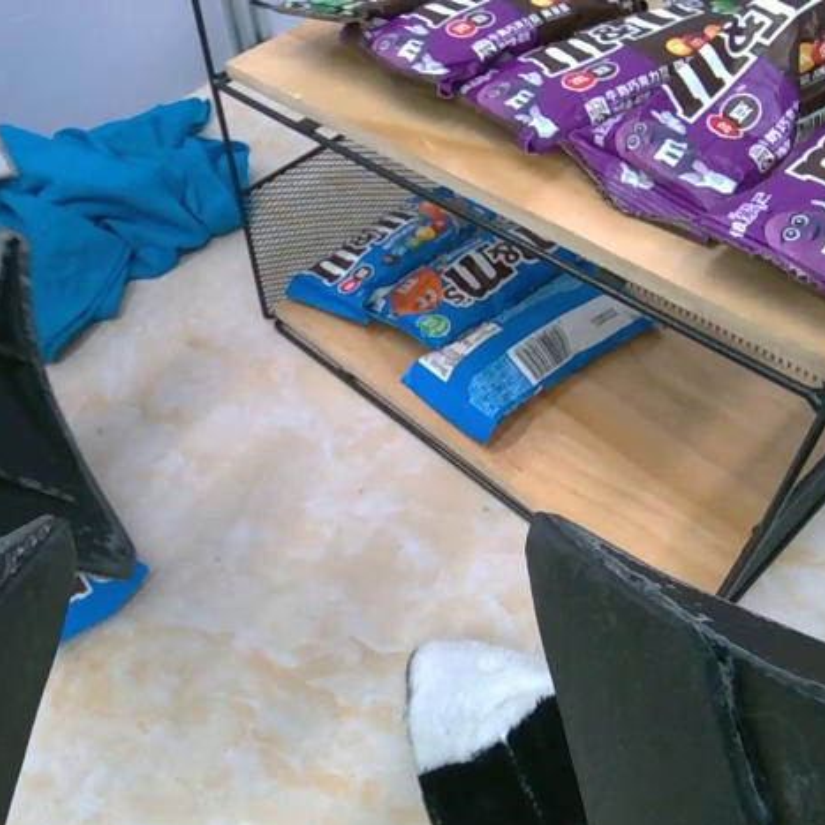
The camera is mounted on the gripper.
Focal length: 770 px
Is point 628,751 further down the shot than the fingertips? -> yes
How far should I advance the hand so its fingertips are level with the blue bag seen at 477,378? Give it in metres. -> 0.186 metres
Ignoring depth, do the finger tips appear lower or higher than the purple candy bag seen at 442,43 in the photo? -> lower
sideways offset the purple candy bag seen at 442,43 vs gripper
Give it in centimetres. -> right: 5.1 centimetres
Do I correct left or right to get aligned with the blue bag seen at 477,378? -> right
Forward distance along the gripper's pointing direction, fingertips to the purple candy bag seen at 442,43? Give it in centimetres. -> 21.8 centimetres
